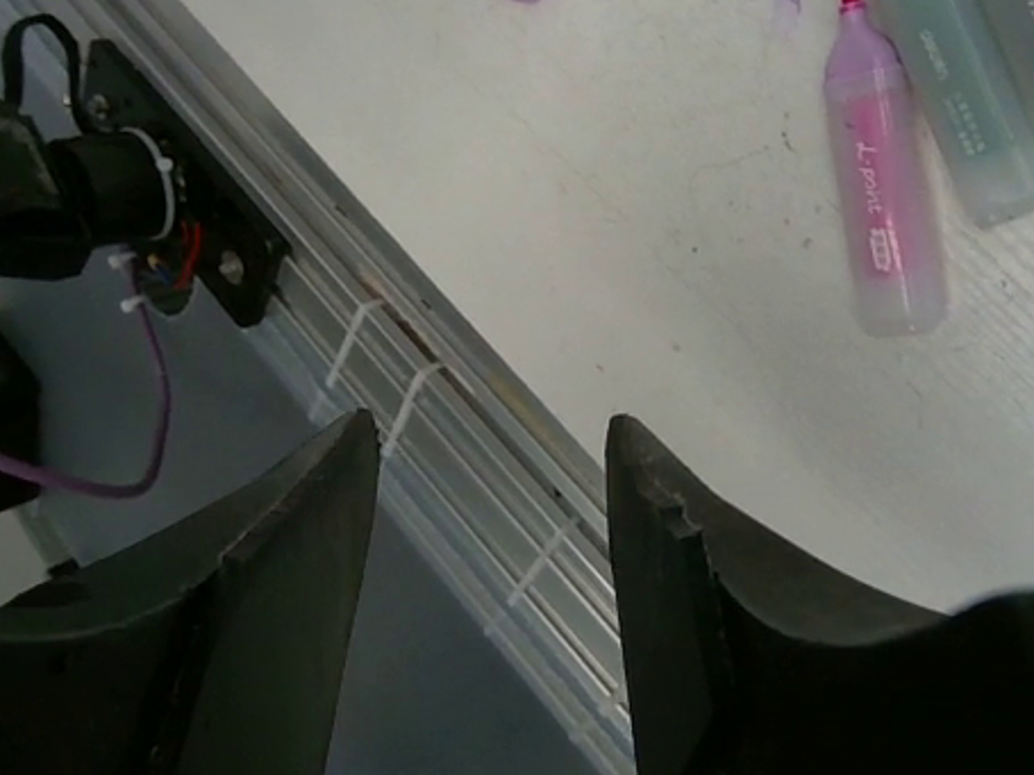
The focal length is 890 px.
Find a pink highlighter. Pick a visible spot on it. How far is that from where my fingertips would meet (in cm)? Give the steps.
Where the fingertips would meet: pixel (489, 433), depth ≈ 14.9 cm
Pink highlighter: pixel (894, 239), depth ≈ 25.8 cm
Ahead = object depth − fingertip depth = 25.8 − 14.9 = 10.9 cm
Right of the fingertips ≈ 11.3 cm
Down from the fingertips ≈ -4.4 cm
Distance = √(ahead² + right² + down²) = √(10.9² + 11.3² + (-4.4)²) = 16.3 cm
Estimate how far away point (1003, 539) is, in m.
0.28
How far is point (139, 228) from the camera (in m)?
0.49
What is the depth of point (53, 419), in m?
0.77
